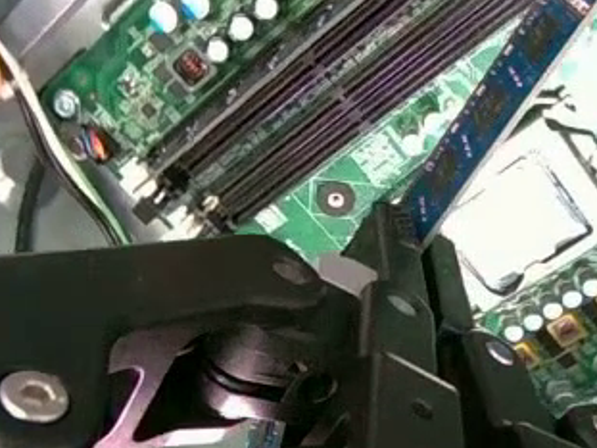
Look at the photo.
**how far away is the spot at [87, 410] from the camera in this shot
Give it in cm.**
Depth: 7.5 cm.

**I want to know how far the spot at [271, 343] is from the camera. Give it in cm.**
About 11.2 cm from the camera.

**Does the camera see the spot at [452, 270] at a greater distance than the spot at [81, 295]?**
yes

